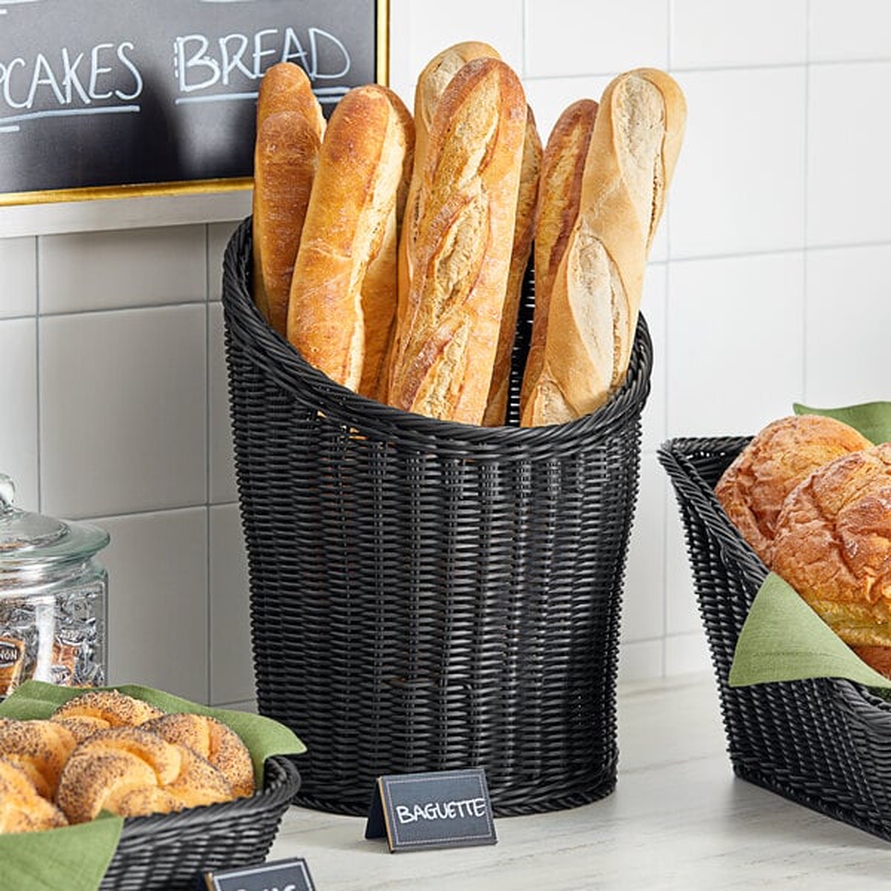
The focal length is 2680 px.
Q1. Of the baguette at (461, 245) and the spot at (715, 30), which lies nearer to the camera?
A1. The baguette at (461, 245)

Q2. How far back from the lens is the black woven rattan basket at (428, 578)?
A2. Approximately 199 cm

Q3. What is the depth value of the chalkboard sign reading baguette at (432, 810)?
A3. Approximately 198 cm

Q4. Along the viewing direction, how far away is the spot at (66, 48)?
A4. Approximately 209 cm

Q5. depth from camera for the spot at (715, 208)
A5. Approximately 247 cm

Q6. What's the camera's distance to the spot at (333, 67)?
A6. Approximately 222 cm

Q7. What's the spatial distance between the baguette at (461, 245) and the chalkboard sign reading baguette at (432, 810)?
A7. Approximately 42 cm

